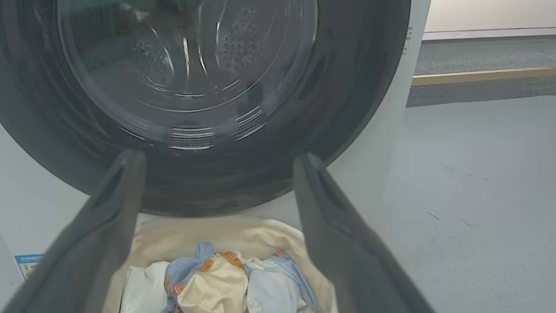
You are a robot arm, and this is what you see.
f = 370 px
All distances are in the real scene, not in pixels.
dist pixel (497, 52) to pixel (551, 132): 429 mm
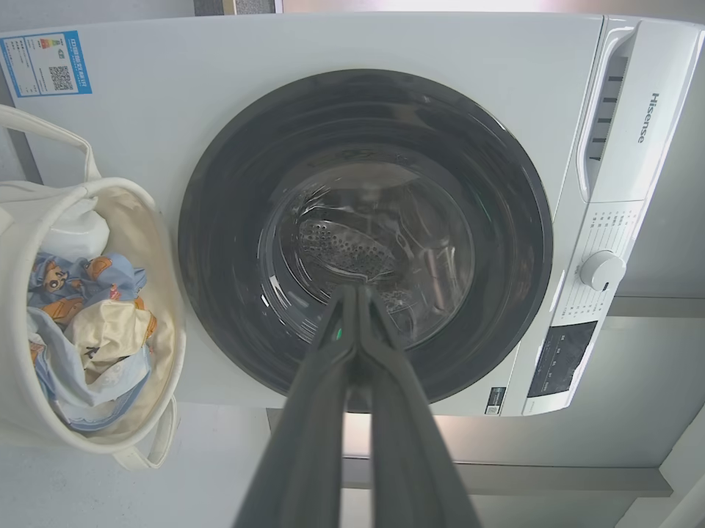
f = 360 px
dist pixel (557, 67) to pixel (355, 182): 267 mm
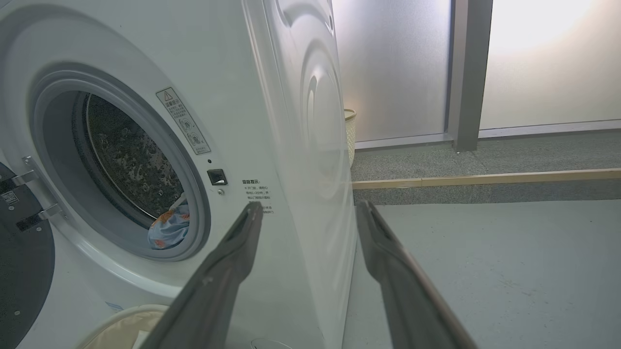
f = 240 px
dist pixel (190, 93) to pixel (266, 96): 84 mm
